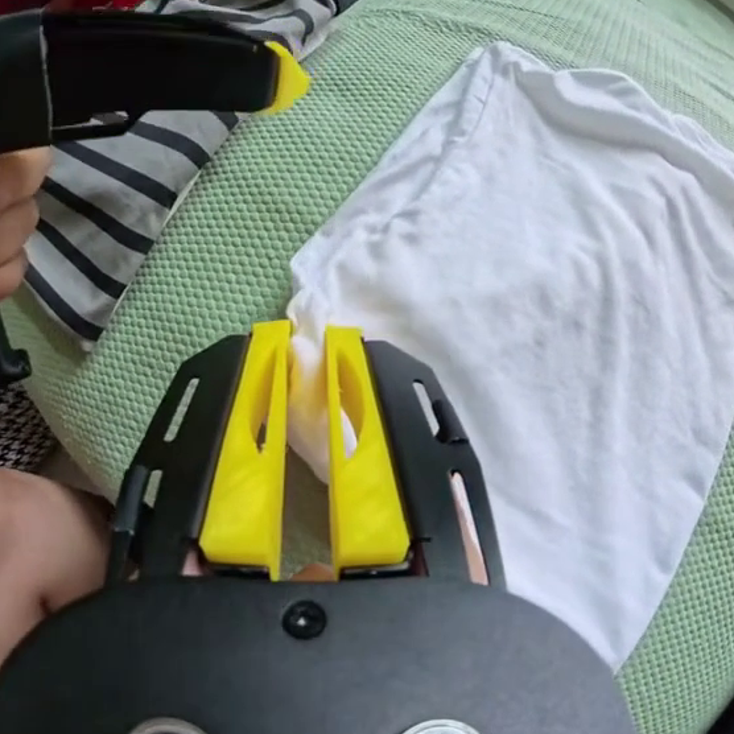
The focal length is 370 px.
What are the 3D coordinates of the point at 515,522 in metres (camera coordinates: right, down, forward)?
(0.083, 0.085, 0.189)

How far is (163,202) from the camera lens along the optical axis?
22.0cm

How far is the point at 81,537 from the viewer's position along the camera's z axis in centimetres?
23.9

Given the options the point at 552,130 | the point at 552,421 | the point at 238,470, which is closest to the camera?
the point at 238,470

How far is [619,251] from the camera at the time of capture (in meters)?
0.220

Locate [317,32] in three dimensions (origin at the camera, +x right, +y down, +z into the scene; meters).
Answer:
(-0.035, -0.301, 0.249)

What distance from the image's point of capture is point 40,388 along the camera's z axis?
0.802 feet

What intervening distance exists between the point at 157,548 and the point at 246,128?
12.22 inches

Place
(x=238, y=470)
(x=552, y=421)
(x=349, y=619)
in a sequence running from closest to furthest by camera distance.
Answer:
(x=349, y=619) < (x=238, y=470) < (x=552, y=421)

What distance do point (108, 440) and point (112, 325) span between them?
8.8 cm

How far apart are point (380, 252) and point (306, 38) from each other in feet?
0.740

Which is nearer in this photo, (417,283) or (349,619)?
(349,619)

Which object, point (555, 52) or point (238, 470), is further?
point (555, 52)

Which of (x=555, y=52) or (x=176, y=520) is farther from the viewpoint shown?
(x=555, y=52)

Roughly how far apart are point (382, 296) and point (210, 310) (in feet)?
0.382

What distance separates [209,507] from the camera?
6.5 centimetres

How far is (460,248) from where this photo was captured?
22.3 cm

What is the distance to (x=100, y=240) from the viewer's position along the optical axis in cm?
21.6

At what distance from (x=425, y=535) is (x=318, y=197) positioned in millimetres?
236

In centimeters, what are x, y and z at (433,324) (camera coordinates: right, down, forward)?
(3.9, -2.5, 21.4)

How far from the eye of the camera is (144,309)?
0.782ft

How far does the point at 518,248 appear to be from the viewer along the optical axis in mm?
224

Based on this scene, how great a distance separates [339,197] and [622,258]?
0.667 ft
